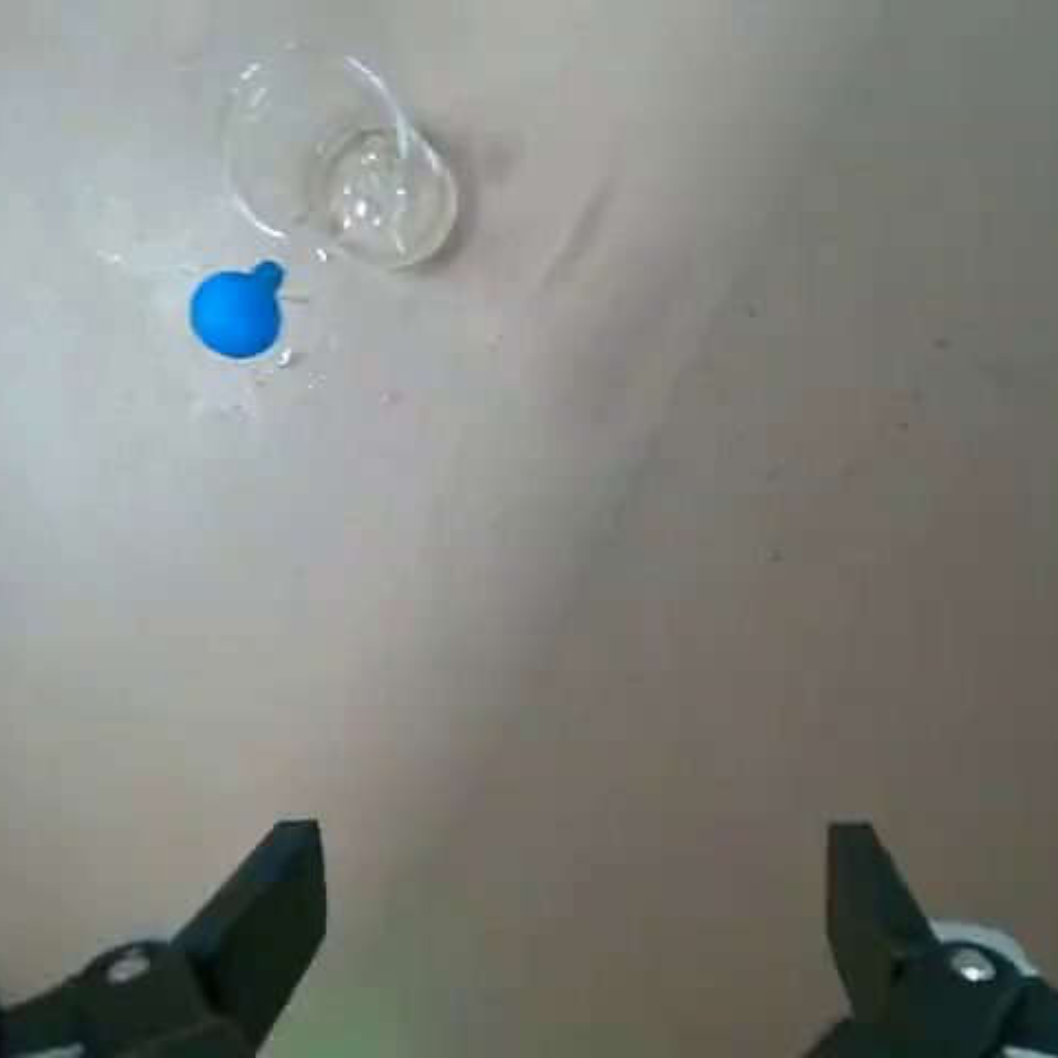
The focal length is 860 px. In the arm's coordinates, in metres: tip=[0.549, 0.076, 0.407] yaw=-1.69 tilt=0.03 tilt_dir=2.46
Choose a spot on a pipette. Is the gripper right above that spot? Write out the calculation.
Pipette: pixel (234, 314)
Where the gripper would land: (626, 531)
Offset right in the image ≈ -0.150 m
Offset up in the image ≈ 0.116 m
Image right, in the arm's axes = (cos(yaw), sin(yaw)) = (cos(-1.69), sin(-1.69)) = (-0.119, -0.993)
Image up, in the arm's axes = (-sin(yaw), cos(yaw)) = (0.993, -0.119)
Move = offset right * image right + offset up * image up = -0.150 * (-0.119, -0.993) + 0.116 * (0.993, -0.119) = (0.133, 0.135) m
Goal = tip + move = (0.549, 0.076) + (0.133, 0.135) = (0.682, 0.211) m
Length of the move = sqrt(0.133^2 + 0.135^2) = 0.190 m
Lined up (within 0.02 m)? 0.190 >= 0.02, so no
